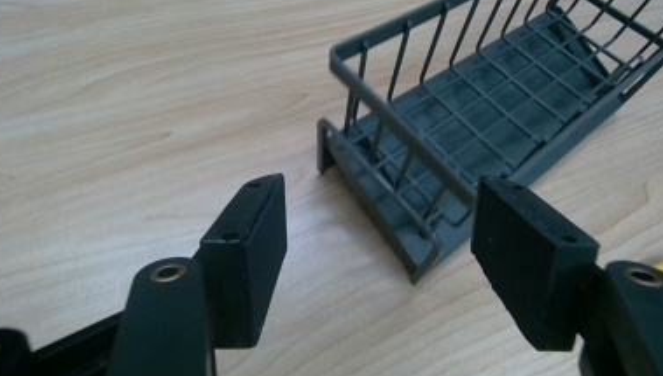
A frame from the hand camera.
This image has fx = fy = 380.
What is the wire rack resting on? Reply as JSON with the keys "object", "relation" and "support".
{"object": "wire rack", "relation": "on", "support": "wooden-looking surface"}
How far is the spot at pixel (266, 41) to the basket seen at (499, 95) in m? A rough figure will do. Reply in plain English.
roughly 0.19 m
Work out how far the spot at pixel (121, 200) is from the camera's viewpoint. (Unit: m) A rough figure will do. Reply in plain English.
The depth is 0.23 m.
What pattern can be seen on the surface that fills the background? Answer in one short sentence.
It has a pale wood-grain pattern.
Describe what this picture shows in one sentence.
Two black gripper fingers point towards a dark grey wire basket with a tray beneath it, on a light wood-grain surface.
